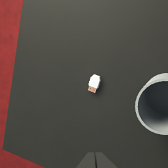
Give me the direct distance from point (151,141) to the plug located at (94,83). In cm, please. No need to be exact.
14 centimeters

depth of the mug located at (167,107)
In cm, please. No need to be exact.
36 centimeters

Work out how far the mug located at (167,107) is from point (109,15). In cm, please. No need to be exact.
17 centimeters

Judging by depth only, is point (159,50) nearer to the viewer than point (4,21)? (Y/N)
Y

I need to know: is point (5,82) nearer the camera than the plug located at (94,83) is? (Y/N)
N

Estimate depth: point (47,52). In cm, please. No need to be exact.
43 centimeters

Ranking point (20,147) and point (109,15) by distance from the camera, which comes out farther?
point (20,147)

